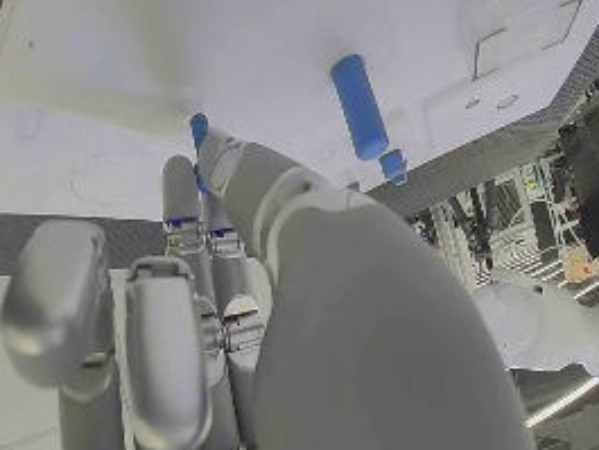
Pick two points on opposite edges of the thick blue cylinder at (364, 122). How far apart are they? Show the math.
Real size ≈ 4.0 cm
Edges: (345, 60), (375, 157)
Apparent size = √((375 - 345)² + (157 - 60)²) = 102 px
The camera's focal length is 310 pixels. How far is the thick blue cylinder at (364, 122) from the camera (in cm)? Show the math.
Depth = focal length × real size / apparent size = 310 × 4.0 / 102 = 12.2 cm
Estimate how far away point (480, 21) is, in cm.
11.3
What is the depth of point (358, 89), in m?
0.13
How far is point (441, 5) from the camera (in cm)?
11.5
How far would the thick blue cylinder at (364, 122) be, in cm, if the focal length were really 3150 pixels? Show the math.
Depth = focal length × real size / apparent size = 3150 × 4.0 / 102 = 123.5 cm
